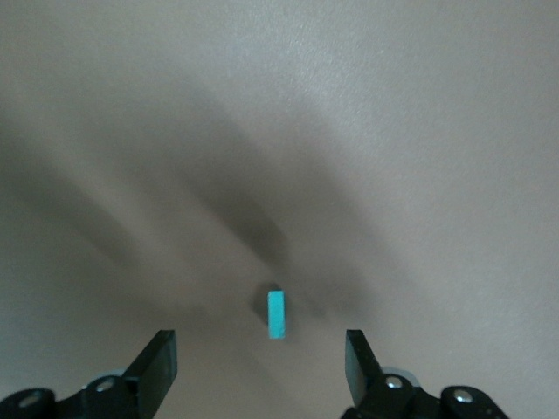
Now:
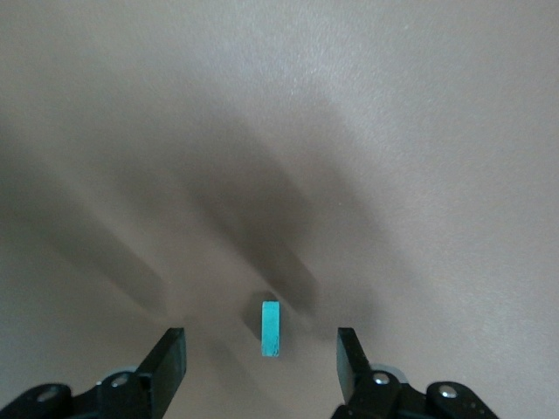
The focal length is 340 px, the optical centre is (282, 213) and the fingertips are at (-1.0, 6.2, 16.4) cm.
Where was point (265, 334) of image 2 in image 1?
[272, 320]
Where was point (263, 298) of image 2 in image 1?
[268, 288]
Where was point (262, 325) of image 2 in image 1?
[269, 312]
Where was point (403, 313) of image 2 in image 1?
[397, 301]
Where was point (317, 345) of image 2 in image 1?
[319, 328]
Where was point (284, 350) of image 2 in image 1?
[289, 333]
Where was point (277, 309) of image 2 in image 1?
[281, 297]
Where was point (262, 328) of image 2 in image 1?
[268, 314]
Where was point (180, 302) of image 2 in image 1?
[185, 288]
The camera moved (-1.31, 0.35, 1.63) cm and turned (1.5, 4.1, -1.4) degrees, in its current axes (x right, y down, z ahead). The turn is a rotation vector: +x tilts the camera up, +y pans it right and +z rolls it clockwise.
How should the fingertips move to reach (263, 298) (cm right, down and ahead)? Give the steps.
Same point in image 1: (268, 288)
Lens distortion: small
Without the rotation = (268, 288) rotated by (-1.5, -4.1, 1.4) degrees = (241, 297)
Parallax in x = 241 - 263 = -22 px
Pixels from centre = 241 - 282 = -41 px
Depth = (focal length * move right - pixels from centre * move ahead) / parallax = (340 * (-1.31) - (-41) * 1.63) / (-22) = (-445.4 - (-66.83)) / (-22) = -378.57 / (-22) = 17.2 cm
Right of the camera = (x - centre x) * depth / focal length = (263 - 282) * 17.2 / 340 = -1.0 cm
Down from the camera = (y - centre y) * depth / focal length = (298 - 213) * 17.2 / 340 = 4.3 cm
Offset = (right, down, depth) - fingertips = (-1.0, 4.3, 17.2) - (-1.0, 6.2, 16.4) = (0.0, -1.9, 0.8) cm
Is that point where the fingertips would close? maybe
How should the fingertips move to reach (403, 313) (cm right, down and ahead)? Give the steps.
Same point in image 1: (397, 301)
Lens distortion: small
Without the rotation = (397, 301) rotated by (-1.5, -4.1, 1.4) degrees = (369, 311)
Parallax in x = 369 - 403 = -34 px
Pixels from centre = 369 - 282 = 87 px
Depth = (focal length * move right - pixels from centre * move ahead) / parallax = (340 * (-1.31) - 87 * 1.63) / (-34) = (-445.4 - 141.81) / (-34) = -587.21 / (-34) = 17.3 cm
Right of the camera = (x - centre x) * depth / focal length = (403 - 282) * 17.3 / 340 = 6.2 cm
Down from the camera = (y - centre y) * depth / focal length = (313 - 213) * 17.3 / 340 = 5.1 cm
Offset = (right, down, depth) - fingertips = (6.2, 5.1, 17.3) - (-1.0, 6.2, 16.4) = (7.2, -1.1, 0.9) cm
Is that point where the fingertips would close? no
